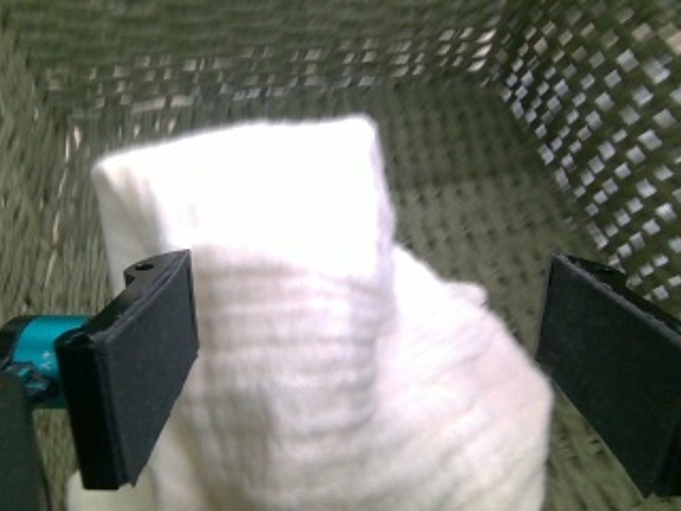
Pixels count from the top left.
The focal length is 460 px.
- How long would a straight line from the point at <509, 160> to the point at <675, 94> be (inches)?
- Around 3.4 inches.
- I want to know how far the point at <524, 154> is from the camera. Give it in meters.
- Around 0.250 meters.
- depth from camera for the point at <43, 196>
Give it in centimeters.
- Around 21.8 centimeters.
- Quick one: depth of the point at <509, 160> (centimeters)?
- Around 24.7 centimeters.
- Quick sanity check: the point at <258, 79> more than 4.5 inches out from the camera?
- Yes.
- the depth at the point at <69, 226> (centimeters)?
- Around 21.5 centimeters.
